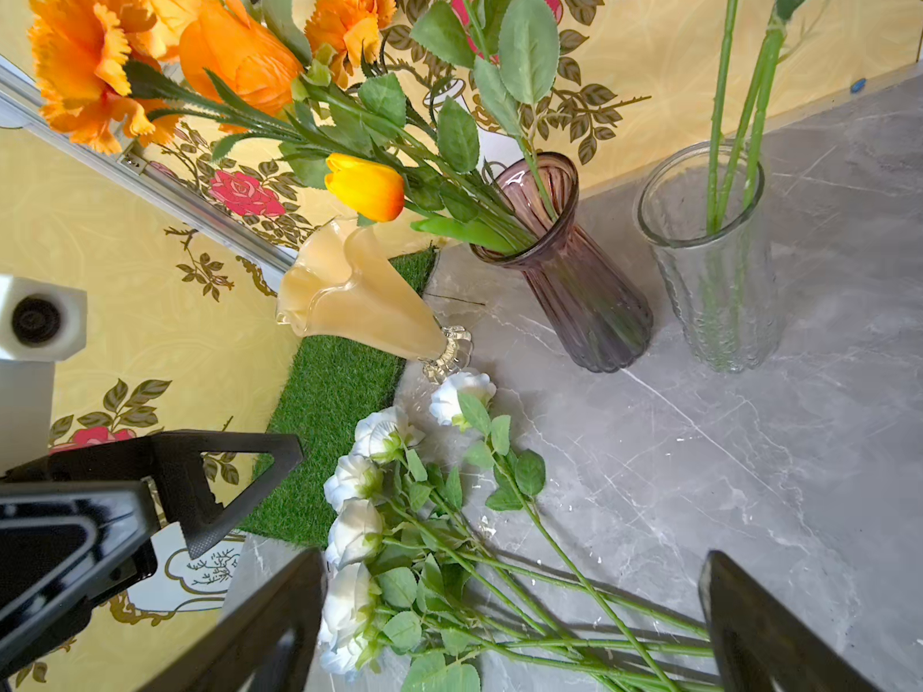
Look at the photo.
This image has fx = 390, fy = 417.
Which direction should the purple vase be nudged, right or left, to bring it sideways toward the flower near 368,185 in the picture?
Left.
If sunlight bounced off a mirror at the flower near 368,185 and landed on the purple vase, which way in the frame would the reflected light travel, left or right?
Right.
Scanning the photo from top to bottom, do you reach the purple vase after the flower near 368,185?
Yes.
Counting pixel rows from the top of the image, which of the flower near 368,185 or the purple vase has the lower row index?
The flower.
